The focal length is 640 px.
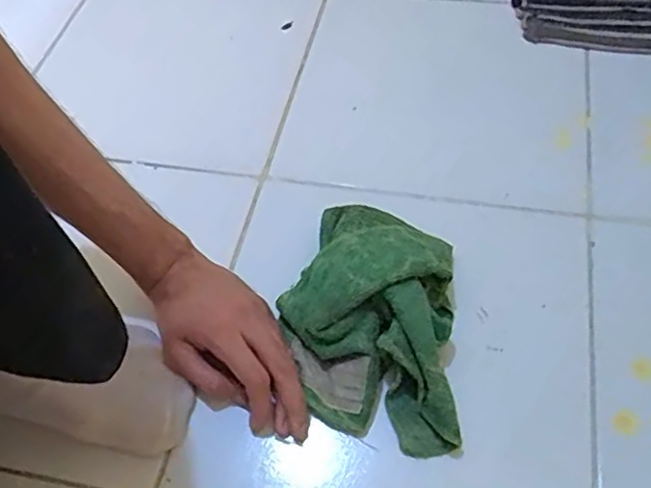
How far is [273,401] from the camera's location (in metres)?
0.463

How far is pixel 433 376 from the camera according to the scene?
1.479 ft

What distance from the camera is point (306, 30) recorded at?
29.27 inches

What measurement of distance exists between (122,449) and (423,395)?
22.2cm

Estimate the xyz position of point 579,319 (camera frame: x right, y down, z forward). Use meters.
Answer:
(0.202, 0.060, 0.508)

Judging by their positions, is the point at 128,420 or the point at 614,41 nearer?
the point at 128,420

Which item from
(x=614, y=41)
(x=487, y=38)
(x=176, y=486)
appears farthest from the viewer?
(x=487, y=38)

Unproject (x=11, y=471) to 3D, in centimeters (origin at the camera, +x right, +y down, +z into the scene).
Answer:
(-23.0, 16.7, 47.3)

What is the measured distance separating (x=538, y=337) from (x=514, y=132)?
1.070 ft

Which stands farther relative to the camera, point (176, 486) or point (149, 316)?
point (149, 316)

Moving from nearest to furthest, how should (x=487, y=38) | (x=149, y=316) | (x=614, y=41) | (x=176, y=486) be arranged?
(x=176, y=486)
(x=149, y=316)
(x=614, y=41)
(x=487, y=38)

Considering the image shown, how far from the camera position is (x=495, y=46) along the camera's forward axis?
2.480 feet

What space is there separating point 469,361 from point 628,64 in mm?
397

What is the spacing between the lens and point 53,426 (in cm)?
47.1

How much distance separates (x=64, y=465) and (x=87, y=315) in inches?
6.61

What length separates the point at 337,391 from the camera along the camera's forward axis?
1.548ft

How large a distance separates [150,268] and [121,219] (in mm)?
42

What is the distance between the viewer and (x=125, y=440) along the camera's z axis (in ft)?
1.539

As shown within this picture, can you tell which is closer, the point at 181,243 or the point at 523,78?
the point at 181,243

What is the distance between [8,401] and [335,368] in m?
0.238

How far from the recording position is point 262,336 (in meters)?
0.468

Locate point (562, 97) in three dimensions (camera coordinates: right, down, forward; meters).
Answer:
(0.259, -0.160, 0.695)

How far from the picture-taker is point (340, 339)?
479mm
